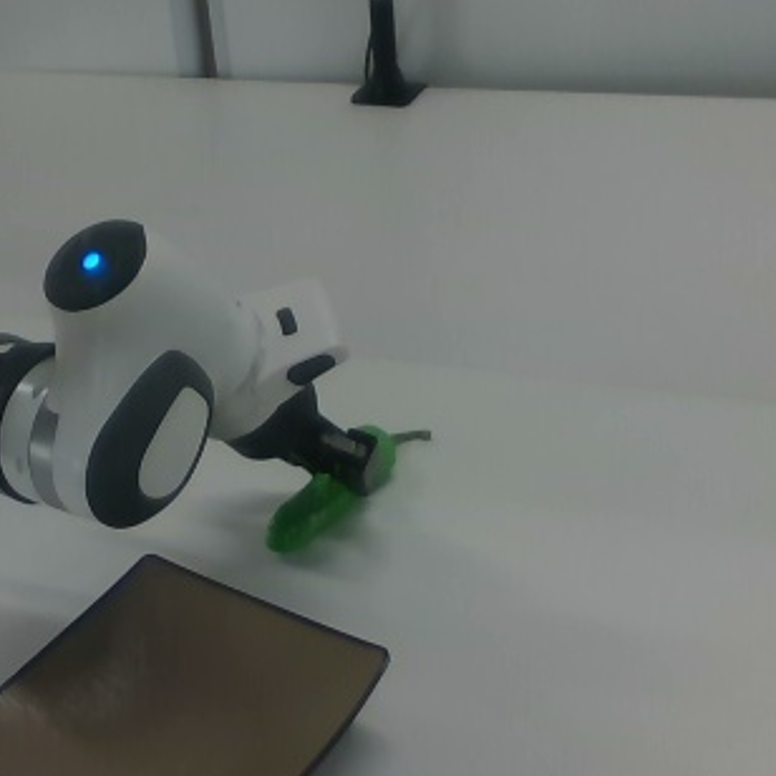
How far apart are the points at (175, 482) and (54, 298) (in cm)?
13.2
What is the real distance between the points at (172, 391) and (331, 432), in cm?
20.6
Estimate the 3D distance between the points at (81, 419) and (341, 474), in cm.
29.1
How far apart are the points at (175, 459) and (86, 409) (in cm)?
6.4
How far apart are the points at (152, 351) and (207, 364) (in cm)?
5.4
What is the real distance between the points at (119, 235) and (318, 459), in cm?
29.0
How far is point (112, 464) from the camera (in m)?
0.890
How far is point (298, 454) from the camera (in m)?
1.088
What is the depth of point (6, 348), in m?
0.969
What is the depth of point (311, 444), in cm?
106.9
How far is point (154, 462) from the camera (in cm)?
90.3
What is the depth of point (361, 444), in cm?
106.7
